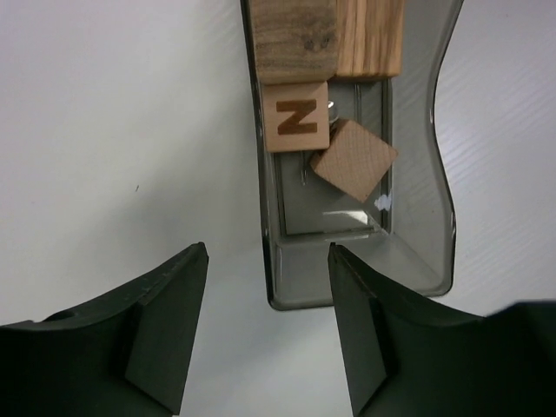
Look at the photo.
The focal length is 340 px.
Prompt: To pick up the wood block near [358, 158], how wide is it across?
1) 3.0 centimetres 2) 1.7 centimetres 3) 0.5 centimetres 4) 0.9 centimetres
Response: 1

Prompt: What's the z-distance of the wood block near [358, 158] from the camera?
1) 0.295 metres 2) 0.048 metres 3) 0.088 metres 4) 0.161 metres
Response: 4

